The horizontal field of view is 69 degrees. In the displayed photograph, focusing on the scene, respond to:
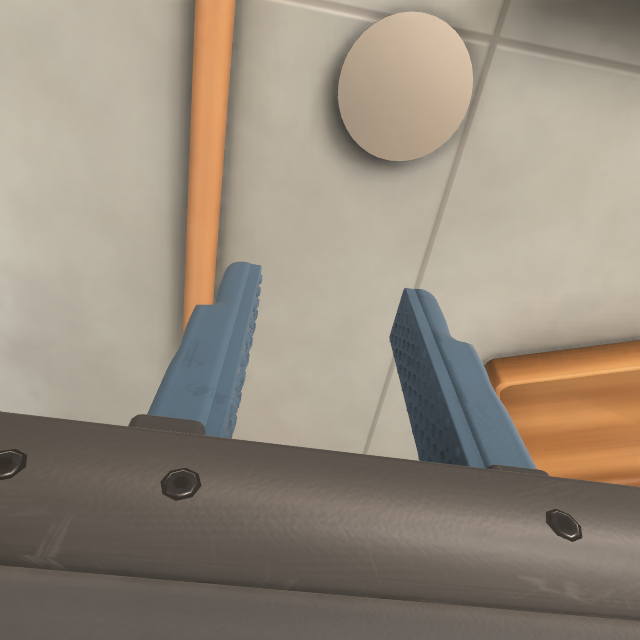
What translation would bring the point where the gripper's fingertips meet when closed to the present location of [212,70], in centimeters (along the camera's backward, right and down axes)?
(-7.3, -5.5, -11.5)

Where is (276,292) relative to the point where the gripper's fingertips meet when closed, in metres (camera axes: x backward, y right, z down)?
(-0.154, -0.031, -0.012)

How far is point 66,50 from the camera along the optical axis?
0.769 ft

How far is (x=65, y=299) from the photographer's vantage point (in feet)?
1.009

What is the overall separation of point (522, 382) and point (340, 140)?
0.634ft

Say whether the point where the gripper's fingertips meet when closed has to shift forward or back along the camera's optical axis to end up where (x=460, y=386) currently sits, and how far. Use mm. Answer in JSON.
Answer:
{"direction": "back", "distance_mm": 46}

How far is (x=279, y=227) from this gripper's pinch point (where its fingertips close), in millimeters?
143

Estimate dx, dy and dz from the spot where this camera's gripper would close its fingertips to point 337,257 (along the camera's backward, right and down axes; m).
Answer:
(-0.141, 0.008, -0.034)

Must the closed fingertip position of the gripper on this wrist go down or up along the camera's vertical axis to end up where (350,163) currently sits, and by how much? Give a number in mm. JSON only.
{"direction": "up", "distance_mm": 83}

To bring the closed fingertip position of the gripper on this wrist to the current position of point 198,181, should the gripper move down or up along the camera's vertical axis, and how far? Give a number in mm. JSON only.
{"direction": "up", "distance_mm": 69}

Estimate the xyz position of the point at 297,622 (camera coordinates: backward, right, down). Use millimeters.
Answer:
(-46, -2, 30)

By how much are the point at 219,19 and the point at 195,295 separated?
0.482 feet

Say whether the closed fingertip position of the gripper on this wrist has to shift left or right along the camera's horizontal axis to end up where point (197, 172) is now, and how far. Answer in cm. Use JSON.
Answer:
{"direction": "left", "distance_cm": 6.8}

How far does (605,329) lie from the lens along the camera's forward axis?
1.063ft

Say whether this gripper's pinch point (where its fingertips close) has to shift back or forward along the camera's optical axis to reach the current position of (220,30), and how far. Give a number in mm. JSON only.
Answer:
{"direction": "forward", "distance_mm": 65}

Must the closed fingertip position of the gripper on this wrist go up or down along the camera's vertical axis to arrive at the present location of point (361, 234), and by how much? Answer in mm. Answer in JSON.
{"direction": "up", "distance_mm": 47}

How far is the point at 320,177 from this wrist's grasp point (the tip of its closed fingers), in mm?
138

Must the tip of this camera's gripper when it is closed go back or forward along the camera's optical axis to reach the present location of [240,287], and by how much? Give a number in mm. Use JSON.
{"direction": "back", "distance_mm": 24}

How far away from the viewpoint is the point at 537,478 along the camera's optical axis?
6.9 cm
